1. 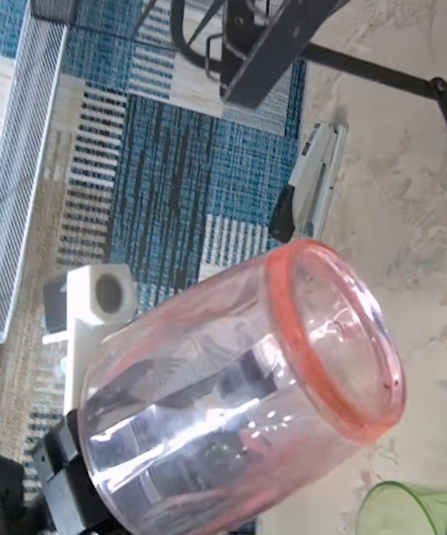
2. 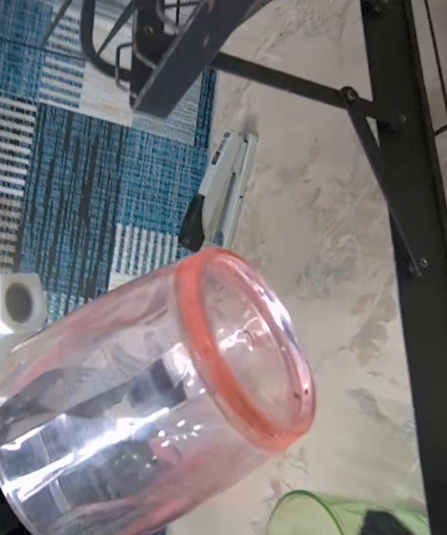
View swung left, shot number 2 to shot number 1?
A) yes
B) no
A

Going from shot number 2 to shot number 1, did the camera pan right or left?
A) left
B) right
A

